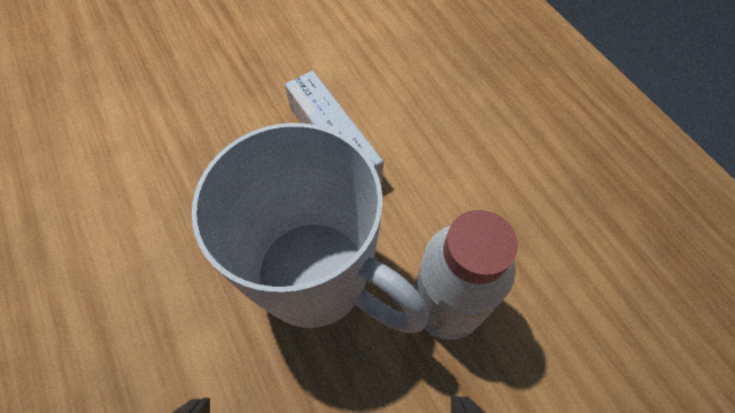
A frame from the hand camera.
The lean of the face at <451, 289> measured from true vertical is 26 deg.
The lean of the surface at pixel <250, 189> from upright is 4 deg.
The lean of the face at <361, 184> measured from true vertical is 3 deg.
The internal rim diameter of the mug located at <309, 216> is 8 centimetres.
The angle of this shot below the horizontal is 63 deg.
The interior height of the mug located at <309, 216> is 10 centimetres.
